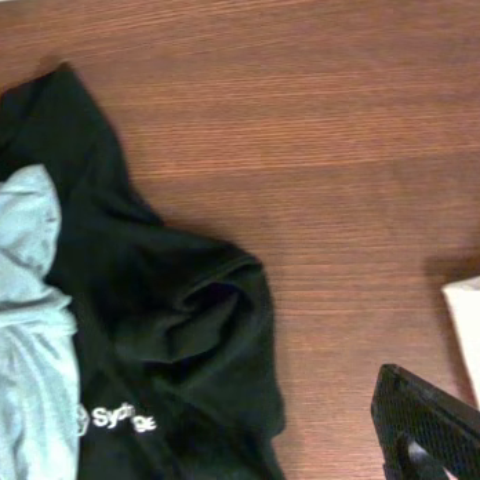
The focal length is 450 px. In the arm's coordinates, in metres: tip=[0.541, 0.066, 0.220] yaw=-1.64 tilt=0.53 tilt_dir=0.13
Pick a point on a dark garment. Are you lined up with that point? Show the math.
Dark garment: pixel (164, 286)
Where the gripper would land: (206, 306)
Gap right in the image ≈ -0.028 m
Gap up in the image ≈ 0.012 m
Image right, in the arm's axes = (cos(yaw), sin(yaw)) = (cos(-1.64), sin(-1.64)) = (-0.069, -0.998)
Image up, in the arm's axes = (-sin(yaw), cos(yaw)) = (0.998, -0.069)
Move = gap right × image right + gap up × image up = -0.028 × (-0.069, -0.998) + 0.012 × (0.998, -0.069) = (0.014, 0.027) m
Goal = tip + move = (0.541, 0.066) + (0.014, 0.027) = (0.555, 0.093) m
Distance to move = √(0.014² + 0.027²) = 0.030 m
Lined up (within 0.02 m)? 0.030 ≥ 0.02, so no
